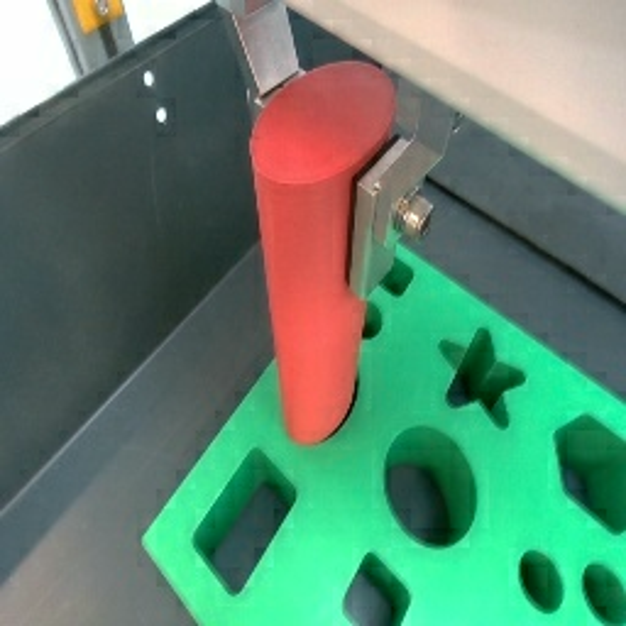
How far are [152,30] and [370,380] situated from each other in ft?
0.82

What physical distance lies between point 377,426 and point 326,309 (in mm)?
116

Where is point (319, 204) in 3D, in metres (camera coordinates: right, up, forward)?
(0.004, 0.022, 0.104)

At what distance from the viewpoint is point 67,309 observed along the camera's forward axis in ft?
0.82

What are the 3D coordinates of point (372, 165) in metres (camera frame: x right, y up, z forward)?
(0.018, 0.031, 0.105)

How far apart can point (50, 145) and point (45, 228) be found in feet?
0.12

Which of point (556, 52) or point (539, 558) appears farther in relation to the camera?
point (539, 558)

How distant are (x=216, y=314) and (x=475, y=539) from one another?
228 mm

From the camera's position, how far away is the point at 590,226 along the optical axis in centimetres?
33.5

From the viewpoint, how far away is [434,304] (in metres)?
0.27

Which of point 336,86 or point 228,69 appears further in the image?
point 228,69

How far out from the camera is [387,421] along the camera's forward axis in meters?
0.23

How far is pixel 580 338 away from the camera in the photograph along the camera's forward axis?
31.8 cm

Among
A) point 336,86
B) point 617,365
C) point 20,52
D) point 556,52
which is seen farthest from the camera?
point 617,365

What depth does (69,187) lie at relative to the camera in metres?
0.23

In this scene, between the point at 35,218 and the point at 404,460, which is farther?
the point at 404,460

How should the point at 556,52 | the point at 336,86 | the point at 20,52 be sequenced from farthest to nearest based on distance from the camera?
the point at 20,52 → the point at 336,86 → the point at 556,52

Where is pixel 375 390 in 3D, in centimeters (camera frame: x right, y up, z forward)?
(4.4, -3.7, 24.2)

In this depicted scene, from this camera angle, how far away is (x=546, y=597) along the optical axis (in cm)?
20.0

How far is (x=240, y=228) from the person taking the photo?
346mm

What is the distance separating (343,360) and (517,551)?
0.428 feet

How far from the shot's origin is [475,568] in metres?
0.20

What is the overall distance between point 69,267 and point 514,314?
34.6 cm
